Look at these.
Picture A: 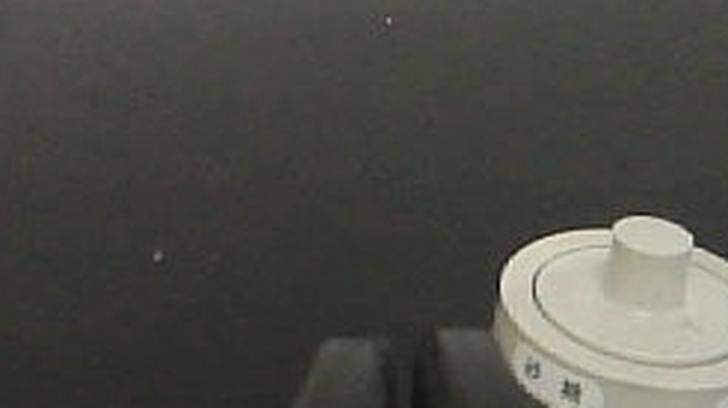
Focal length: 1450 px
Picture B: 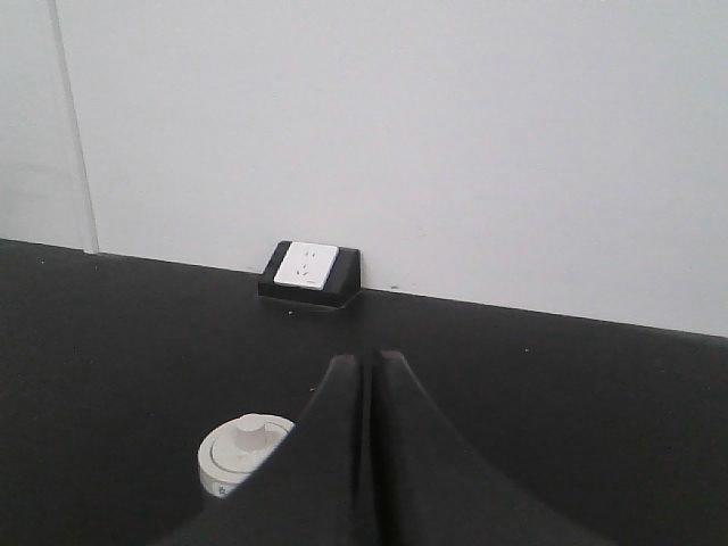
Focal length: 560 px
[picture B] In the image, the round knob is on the left.
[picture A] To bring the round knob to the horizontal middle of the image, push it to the left.
